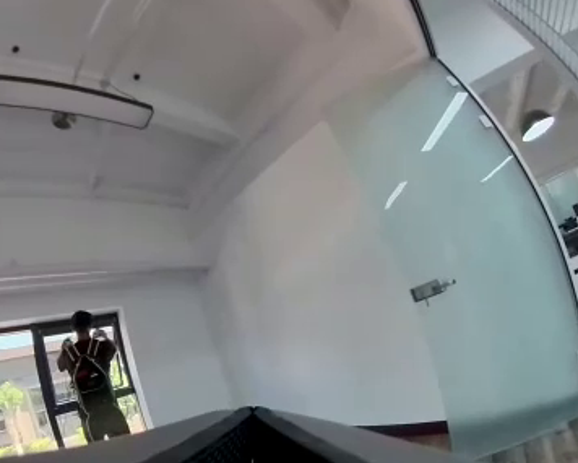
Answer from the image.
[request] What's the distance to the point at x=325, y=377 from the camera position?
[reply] about 176.0 centimetres
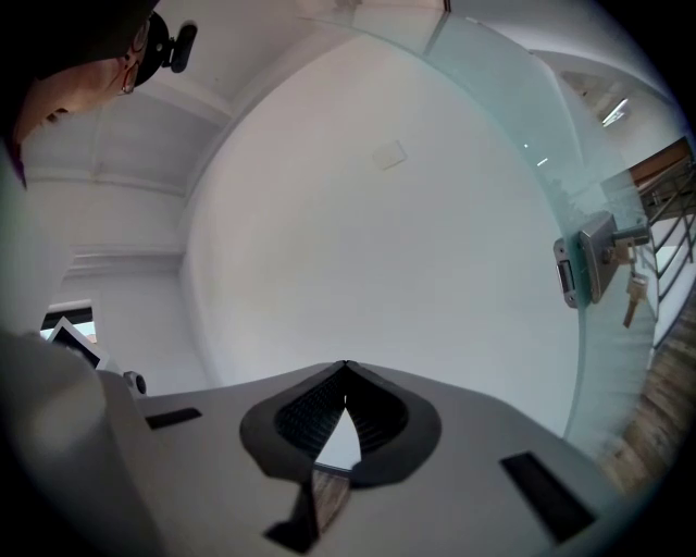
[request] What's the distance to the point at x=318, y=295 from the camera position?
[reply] about 58.9 centimetres
